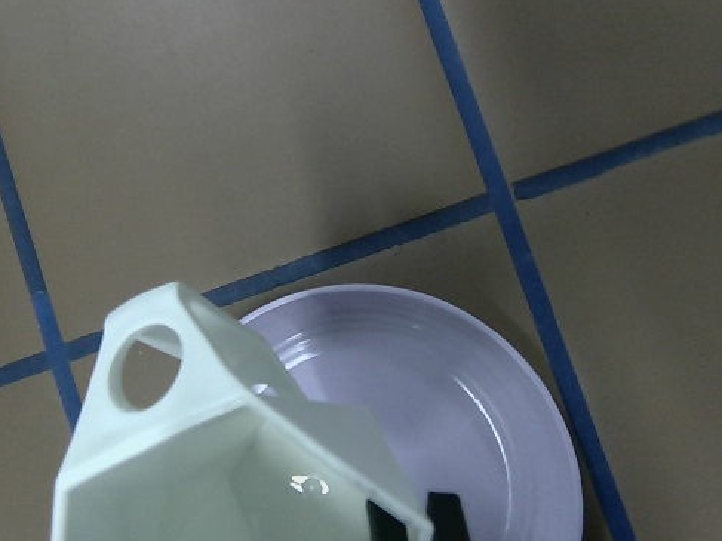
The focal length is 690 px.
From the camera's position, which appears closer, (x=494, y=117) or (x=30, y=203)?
(x=494, y=117)

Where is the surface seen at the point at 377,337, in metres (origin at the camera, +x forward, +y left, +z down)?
(0.329, -0.008, 0.032)

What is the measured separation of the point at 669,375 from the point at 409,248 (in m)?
0.136

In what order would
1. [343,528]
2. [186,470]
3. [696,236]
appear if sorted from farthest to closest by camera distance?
[696,236]
[343,528]
[186,470]

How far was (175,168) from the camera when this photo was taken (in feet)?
1.153

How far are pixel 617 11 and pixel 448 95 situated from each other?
0.090m

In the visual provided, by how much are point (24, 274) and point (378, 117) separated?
0.658ft

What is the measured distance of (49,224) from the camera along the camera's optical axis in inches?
14.11

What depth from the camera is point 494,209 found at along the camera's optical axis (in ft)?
1.089

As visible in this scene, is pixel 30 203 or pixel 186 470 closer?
pixel 186 470

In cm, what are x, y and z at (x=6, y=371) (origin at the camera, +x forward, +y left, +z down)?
(35.8, 18.4, 5.2)

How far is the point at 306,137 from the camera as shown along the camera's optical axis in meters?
0.344

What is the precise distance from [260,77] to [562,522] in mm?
257

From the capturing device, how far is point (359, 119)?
34.1 cm

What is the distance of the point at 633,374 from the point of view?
32.1cm

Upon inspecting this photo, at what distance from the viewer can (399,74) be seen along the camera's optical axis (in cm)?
34.0

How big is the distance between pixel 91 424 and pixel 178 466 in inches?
1.06

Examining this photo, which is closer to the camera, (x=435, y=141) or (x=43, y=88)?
(x=435, y=141)

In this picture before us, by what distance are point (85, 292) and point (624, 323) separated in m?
0.269

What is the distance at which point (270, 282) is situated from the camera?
0.343 m

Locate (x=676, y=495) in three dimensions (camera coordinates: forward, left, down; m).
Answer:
(0.317, -0.148, 0.106)

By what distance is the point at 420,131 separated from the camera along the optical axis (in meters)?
0.338

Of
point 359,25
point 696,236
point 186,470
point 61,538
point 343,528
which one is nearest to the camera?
point 61,538
